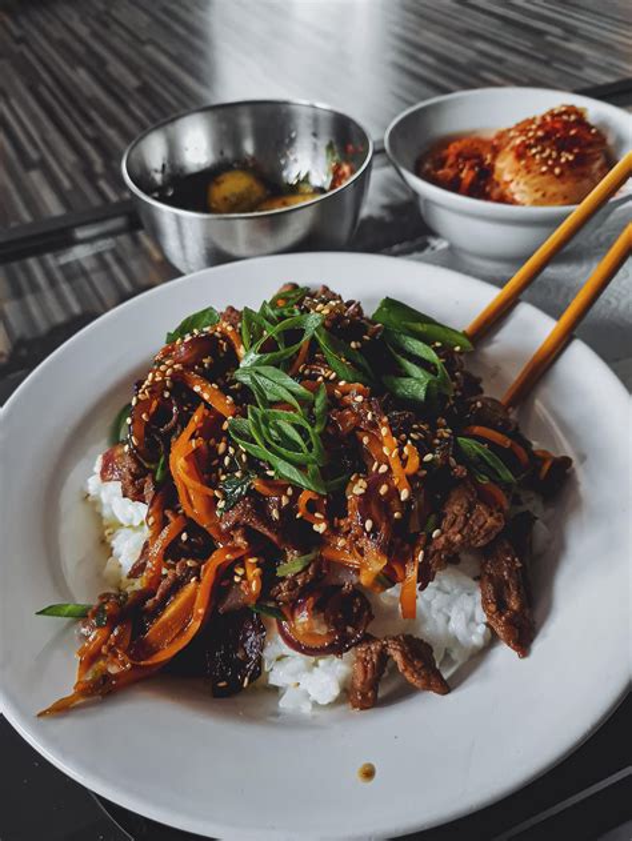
Prompt: Looking at the picture, what's the actual width of the sliced beef at (507, 595)?
Response: 0.6 in

Prompt: The green onion at (418, 324) — depth?
(A) 38.7 in (B) 8.1 in (C) 17.7 in (D) 3.7 in
Response: (C)

Prompt: For a 0.79 in opening, is the shredded carrot at (194, 479) narrow enough?
(A) No (B) Yes
Response: (B)

